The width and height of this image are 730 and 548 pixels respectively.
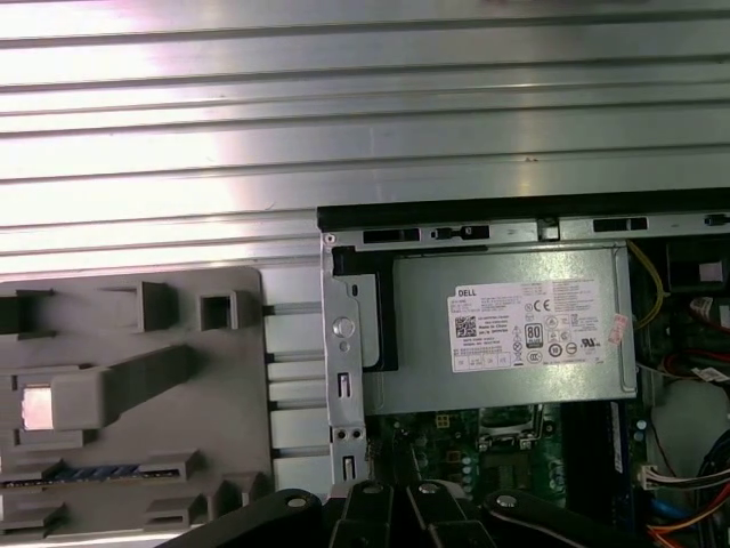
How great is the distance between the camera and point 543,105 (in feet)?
1.29

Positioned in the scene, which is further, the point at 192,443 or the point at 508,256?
the point at 192,443

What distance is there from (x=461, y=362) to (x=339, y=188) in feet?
0.70

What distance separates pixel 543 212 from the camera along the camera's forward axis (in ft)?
0.70

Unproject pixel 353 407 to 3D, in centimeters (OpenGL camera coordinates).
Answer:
(-0.6, -5.9, -20.8)

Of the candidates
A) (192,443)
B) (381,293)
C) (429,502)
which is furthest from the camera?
(192,443)

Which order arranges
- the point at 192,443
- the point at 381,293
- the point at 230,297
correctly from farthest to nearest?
the point at 192,443 > the point at 230,297 > the point at 381,293

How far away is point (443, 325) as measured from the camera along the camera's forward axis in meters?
0.22

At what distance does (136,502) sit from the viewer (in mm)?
365

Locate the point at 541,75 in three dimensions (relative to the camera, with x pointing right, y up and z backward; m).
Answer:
(0.155, 0.179, -0.393)

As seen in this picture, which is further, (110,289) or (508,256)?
(110,289)

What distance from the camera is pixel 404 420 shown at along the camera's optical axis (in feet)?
1.19

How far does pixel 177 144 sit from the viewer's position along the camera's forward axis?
384 millimetres

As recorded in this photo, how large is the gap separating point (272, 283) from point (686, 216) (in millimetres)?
289

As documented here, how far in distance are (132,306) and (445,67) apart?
0.34 m

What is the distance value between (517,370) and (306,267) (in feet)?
0.69

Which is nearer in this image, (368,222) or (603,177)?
(368,222)

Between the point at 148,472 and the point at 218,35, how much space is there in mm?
366

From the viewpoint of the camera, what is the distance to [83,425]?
0.23 meters

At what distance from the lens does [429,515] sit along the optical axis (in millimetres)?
99

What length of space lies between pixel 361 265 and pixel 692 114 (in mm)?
371

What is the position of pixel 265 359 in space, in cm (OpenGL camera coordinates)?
(-8.4, -6.6, -37.8)

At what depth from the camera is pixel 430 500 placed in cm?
10.6
